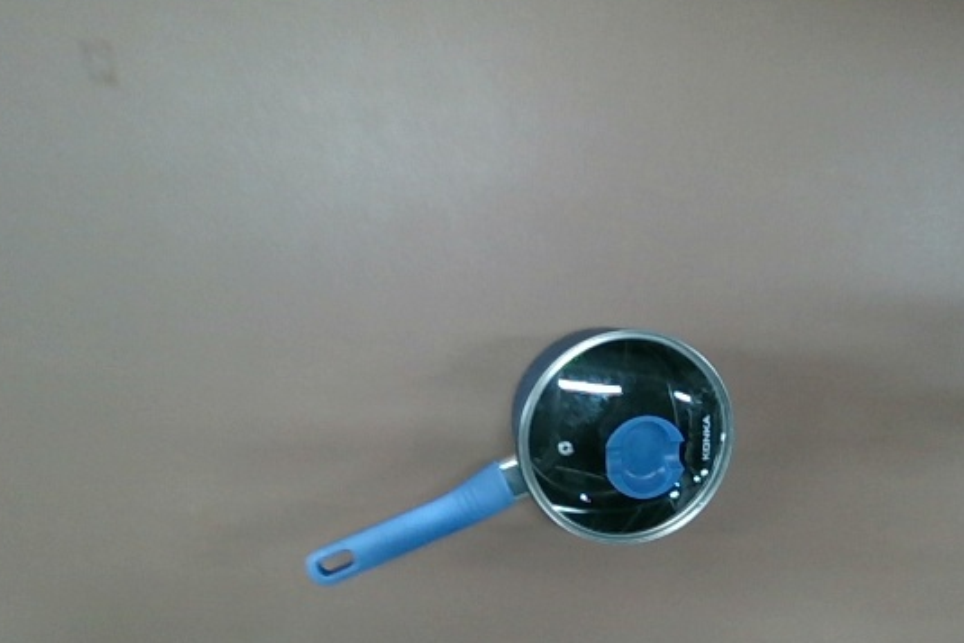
The blue knob located at x=642, y=451 to the round lid located at x=626, y=418, how far?
a: 6.5 centimeters
b: 4.0 centimeters
c: 2.5 centimeters
d: 1.5 centimeters
b

Can the hand, opened 40 centimeters, get around the round lid located at x=626, y=418?
a: Yes
b: No
a

I'd like to know the width of the blue knob located at x=642, y=451.
a: 7.6 centimeters
b: 5.4 centimeters
c: 10.8 centimeters
b

Estimate how far from the lens the blue handle located at x=482, y=496 is.
a: 53.7 centimeters
b: 111.8 centimeters
a

